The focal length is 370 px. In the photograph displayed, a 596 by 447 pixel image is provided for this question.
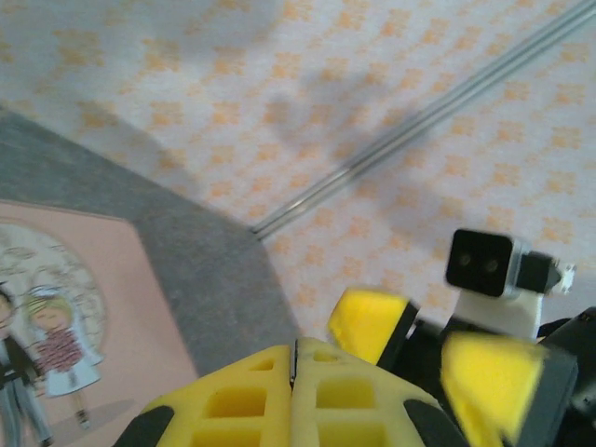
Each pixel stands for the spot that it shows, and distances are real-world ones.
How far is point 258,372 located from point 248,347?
20.68 inches

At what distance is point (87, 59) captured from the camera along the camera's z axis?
44.5cm

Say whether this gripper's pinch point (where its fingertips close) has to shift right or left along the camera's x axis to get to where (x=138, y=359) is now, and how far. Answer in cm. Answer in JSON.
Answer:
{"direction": "left", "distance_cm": 11.5}

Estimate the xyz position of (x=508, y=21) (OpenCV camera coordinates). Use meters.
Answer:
(0.414, -0.389, 0.697)

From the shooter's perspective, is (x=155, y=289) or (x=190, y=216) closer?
(x=155, y=289)

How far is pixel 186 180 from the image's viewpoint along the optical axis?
685mm

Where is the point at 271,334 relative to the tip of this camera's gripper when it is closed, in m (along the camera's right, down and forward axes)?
(-0.041, 0.164, 0.566)

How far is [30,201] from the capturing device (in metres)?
0.37

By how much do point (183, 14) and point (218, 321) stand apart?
1.363ft

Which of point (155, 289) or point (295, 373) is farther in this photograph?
point (155, 289)

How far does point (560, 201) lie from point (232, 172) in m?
0.63

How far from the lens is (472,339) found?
0.15 m

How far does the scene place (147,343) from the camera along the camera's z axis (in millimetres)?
283

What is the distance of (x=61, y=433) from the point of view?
7.73 inches

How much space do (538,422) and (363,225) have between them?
2.276 feet

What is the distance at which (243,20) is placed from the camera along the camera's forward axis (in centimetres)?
48.8

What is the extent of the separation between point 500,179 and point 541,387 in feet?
2.26

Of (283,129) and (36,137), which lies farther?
(283,129)

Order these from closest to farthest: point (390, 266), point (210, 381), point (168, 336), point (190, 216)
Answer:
point (210, 381), point (168, 336), point (190, 216), point (390, 266)

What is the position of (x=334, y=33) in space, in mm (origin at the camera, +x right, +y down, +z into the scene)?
(64, -295, 564)

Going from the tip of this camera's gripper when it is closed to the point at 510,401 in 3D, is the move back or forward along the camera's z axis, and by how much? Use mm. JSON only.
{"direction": "forward", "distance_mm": 47}

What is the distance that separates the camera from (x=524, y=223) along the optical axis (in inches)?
27.36

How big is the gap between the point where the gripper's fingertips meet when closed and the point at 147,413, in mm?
42

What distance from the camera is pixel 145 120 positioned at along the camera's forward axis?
0.55 m

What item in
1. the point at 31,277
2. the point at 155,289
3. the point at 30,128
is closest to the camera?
the point at 31,277

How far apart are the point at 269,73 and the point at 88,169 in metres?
0.30

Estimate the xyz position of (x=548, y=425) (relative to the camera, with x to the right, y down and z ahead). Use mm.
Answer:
(108, 85, 153)
